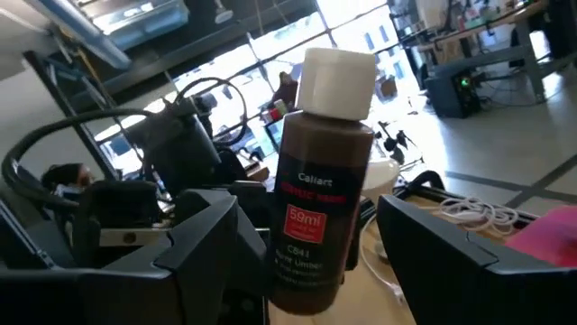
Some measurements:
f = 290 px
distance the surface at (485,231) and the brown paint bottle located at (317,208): My estimate is 0.51 m.
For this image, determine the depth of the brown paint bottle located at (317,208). Maybe 0.10 m.
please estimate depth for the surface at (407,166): The surface at (407,166) sits about 2.77 m away.
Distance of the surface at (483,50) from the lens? Around 3.20 m.
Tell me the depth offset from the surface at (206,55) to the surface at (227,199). Roughly -3.94 m.
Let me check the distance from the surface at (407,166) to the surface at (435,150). Looks like 0.34 m.
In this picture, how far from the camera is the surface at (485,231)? It's roughly 0.49 m from the lens.
